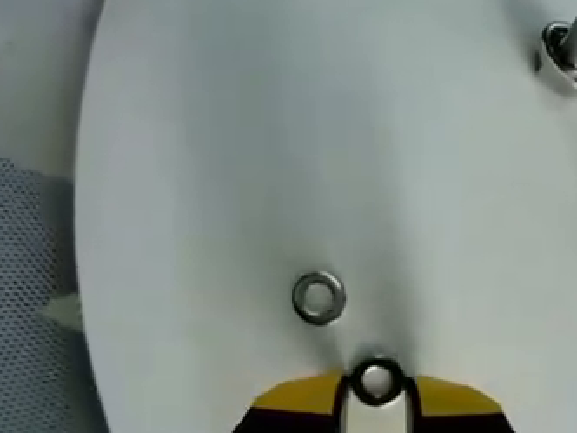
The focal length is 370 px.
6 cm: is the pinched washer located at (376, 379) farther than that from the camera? yep
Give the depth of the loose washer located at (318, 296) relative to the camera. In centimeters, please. 12.9 cm
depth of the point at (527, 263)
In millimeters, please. 114 mm
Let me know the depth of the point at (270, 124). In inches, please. 5.8 in
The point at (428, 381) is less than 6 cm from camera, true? nope
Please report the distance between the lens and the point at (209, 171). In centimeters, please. 14.8 cm
